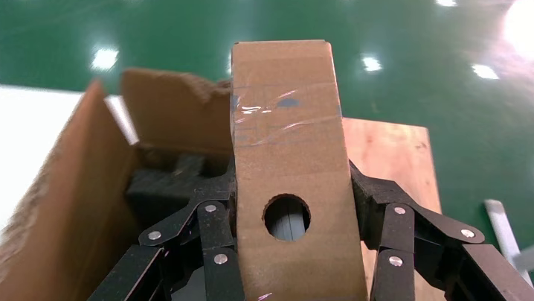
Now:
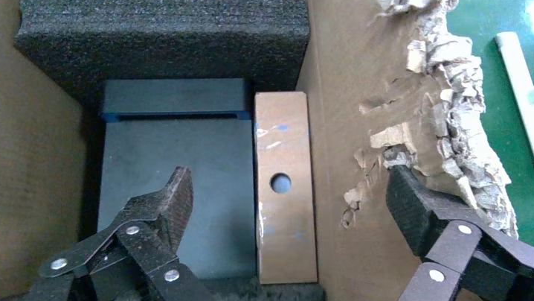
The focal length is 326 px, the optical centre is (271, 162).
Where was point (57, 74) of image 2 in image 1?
[140, 213]
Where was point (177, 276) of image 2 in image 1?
on the gripper
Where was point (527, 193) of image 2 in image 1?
out of view
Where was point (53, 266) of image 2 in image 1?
on the gripper
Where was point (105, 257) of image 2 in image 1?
on the gripper
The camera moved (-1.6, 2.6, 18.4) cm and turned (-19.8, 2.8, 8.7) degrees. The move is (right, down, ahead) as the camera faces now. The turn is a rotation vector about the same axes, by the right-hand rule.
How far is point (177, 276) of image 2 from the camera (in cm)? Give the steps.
In image 1: it moves with the camera, so can't triangulate
Estimated depth ≈ 8.2 cm
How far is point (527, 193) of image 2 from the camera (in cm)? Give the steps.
In image 1: out of view, so can't triangulate
Estimated depth ≈ 113.3 cm
